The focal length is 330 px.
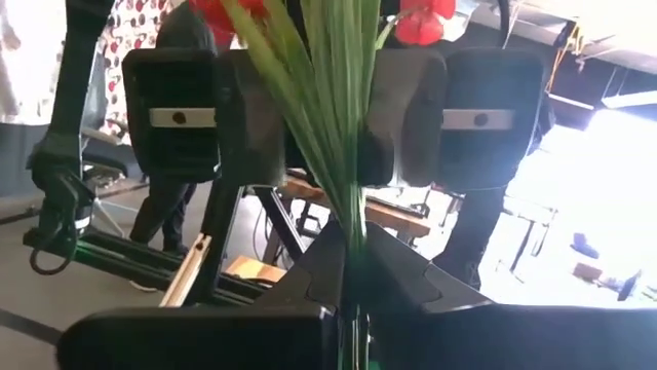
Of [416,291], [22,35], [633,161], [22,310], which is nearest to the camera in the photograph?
[416,291]

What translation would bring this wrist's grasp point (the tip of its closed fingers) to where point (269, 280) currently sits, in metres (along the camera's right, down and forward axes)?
(-0.111, 0.154, 0.481)

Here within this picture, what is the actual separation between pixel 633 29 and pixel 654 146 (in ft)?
4.487

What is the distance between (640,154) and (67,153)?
5.295 m

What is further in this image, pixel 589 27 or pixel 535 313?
pixel 589 27

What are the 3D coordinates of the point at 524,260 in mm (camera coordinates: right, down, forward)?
(2490, 982, 4168)

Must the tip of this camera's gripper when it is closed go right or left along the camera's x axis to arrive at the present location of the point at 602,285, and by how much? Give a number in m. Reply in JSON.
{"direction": "right", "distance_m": 3.160}

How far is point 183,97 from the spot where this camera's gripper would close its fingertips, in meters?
0.103

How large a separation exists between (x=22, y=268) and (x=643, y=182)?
5.699m

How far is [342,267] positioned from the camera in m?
0.074

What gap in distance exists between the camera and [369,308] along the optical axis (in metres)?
0.091

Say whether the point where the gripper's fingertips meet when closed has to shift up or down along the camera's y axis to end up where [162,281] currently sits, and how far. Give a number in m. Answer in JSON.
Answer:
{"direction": "down", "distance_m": 0.132}

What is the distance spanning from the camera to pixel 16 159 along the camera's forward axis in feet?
7.565

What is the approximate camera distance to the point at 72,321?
1.492m

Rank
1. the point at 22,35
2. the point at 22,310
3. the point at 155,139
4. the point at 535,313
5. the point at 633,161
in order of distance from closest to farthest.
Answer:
1. the point at 535,313
2. the point at 155,139
3. the point at 22,310
4. the point at 22,35
5. the point at 633,161

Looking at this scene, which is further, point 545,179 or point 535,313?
point 545,179

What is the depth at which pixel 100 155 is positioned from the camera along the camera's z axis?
2.110m

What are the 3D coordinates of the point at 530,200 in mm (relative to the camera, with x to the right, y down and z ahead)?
(2674, 242, 4343)

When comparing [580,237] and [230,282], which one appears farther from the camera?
[580,237]

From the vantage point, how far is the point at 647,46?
3631mm

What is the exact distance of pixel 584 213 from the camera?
13.332ft

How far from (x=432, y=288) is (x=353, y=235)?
0.036 m

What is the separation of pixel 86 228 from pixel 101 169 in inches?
75.22

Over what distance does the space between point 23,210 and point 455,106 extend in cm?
310.5

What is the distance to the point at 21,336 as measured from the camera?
1.346 metres

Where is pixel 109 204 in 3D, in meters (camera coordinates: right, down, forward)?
(-1.803, 0.179, 2.749)

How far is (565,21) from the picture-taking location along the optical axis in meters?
3.678
